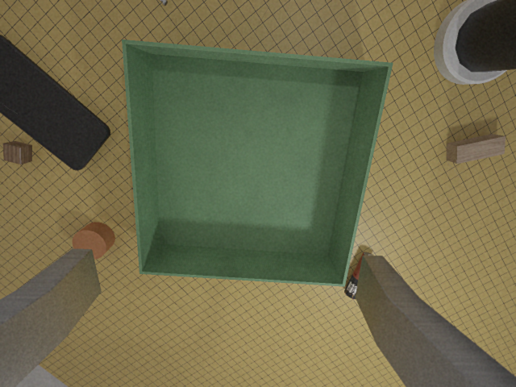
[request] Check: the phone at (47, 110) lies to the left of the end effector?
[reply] Yes.
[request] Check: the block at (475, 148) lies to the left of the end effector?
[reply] No.
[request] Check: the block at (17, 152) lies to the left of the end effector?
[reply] Yes.
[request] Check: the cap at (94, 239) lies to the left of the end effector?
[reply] Yes.
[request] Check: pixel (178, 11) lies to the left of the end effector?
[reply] Yes.
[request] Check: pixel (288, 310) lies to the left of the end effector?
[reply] No.
